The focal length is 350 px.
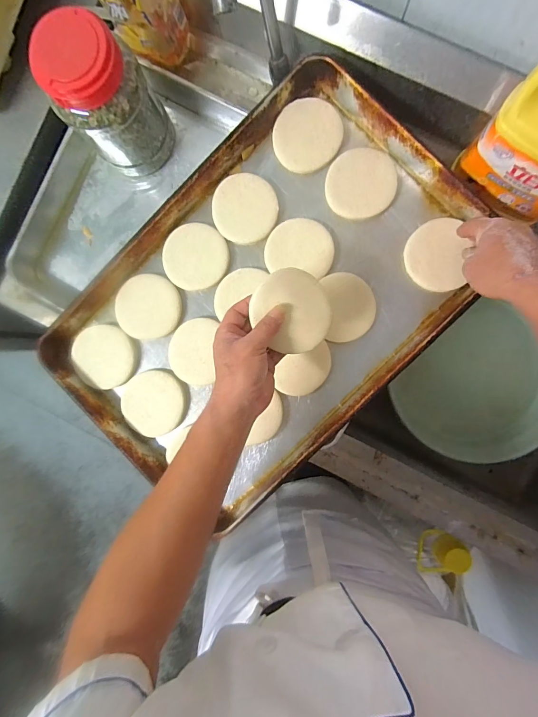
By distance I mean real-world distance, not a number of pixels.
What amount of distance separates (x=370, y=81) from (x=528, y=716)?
68.9cm

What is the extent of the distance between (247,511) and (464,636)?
0.990ft

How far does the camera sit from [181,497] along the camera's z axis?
34.2 cm

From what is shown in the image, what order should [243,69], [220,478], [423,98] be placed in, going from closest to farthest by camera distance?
1. [220,478]
2. [423,98]
3. [243,69]

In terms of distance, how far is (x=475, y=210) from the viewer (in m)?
0.481

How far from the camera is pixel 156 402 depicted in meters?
0.538

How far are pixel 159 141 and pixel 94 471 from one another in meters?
1.424

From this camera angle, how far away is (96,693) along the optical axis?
25.7 centimetres

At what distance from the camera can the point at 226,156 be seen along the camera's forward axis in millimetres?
517

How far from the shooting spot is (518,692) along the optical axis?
21.0cm

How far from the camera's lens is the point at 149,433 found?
0.537 m

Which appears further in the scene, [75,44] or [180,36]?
[180,36]

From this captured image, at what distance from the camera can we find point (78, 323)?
0.557 meters

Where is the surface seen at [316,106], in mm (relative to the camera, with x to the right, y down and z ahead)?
(71, -375, 519)

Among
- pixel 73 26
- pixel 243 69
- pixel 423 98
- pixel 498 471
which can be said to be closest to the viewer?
pixel 73 26

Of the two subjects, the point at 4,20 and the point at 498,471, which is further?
the point at 498,471

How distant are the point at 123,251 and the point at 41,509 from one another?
5.101ft

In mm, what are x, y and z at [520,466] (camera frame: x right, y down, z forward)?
(579, 249, 805)

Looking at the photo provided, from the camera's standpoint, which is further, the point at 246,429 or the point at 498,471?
the point at 498,471

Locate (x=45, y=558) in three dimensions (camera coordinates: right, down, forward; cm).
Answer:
(-98.4, 88.2, 154.1)

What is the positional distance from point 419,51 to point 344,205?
0.217m

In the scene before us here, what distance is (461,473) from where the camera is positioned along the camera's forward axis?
76.3cm

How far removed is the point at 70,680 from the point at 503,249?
1.837 feet
